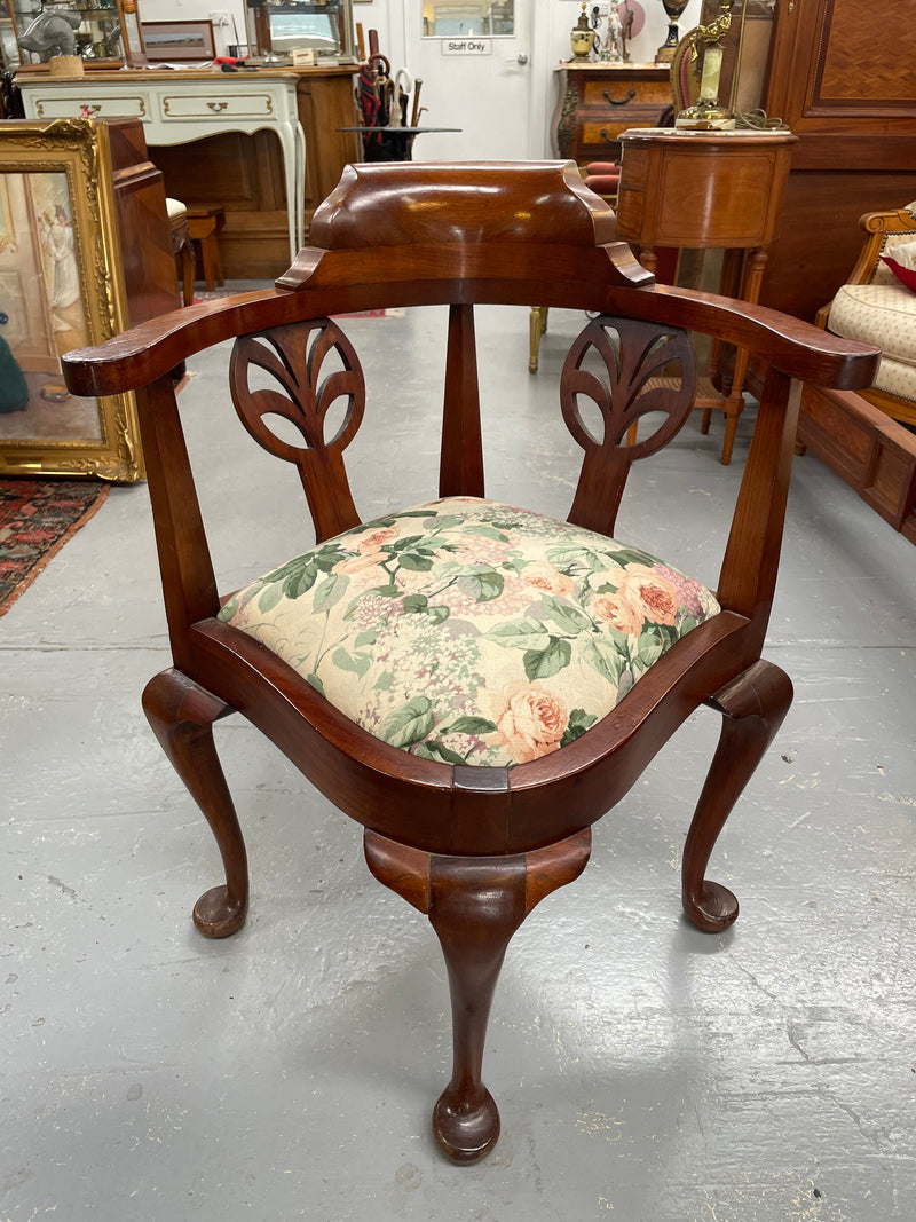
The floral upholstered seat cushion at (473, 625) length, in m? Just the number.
0.51

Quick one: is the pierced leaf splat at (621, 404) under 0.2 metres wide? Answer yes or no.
yes

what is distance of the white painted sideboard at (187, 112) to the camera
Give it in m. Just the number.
4.91

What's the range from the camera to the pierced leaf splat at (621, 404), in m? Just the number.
1.63

